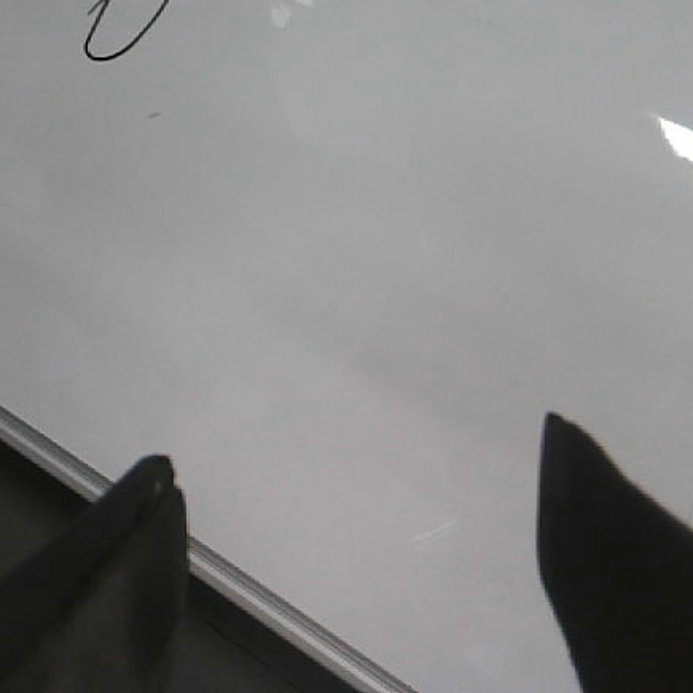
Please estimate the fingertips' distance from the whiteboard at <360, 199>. 0.260m
